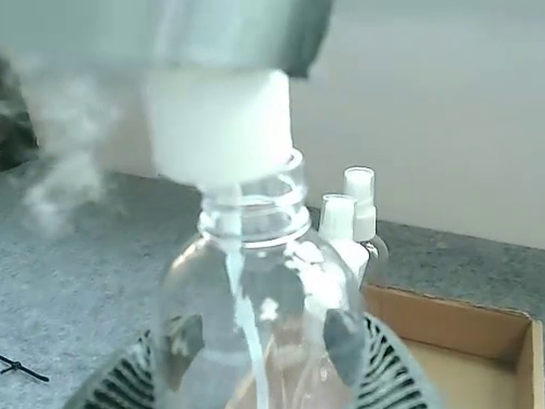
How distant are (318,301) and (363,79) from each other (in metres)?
0.408

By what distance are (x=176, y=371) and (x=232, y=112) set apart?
0.052 m

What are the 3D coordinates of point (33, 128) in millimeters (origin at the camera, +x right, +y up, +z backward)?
(-360, 114, -753)

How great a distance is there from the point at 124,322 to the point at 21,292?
0.387 feet

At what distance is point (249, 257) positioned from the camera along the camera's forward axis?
3.71 inches

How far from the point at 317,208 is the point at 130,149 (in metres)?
0.280

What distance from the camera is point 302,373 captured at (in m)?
0.095

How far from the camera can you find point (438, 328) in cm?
33.4

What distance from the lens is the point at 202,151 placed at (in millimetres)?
83

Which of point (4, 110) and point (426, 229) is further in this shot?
point (4, 110)

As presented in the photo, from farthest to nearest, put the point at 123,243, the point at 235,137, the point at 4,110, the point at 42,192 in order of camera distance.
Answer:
the point at 4,110
the point at 42,192
the point at 123,243
the point at 235,137

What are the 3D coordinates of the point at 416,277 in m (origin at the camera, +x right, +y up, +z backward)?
(0.125, -0.064, -0.420)

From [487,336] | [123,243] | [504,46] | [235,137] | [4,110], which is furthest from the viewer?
[4,110]

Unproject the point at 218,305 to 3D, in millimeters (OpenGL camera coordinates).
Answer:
(-10, -20, -94)

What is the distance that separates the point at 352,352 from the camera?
0.324 feet

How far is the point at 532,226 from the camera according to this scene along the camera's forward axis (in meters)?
0.446

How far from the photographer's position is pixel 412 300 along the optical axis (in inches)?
13.20

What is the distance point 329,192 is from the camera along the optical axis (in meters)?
0.541

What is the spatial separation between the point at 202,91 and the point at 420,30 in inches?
15.63

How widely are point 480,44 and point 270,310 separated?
15.43 inches

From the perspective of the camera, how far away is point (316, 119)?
0.513m

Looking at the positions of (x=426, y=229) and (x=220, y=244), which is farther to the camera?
(x=426, y=229)
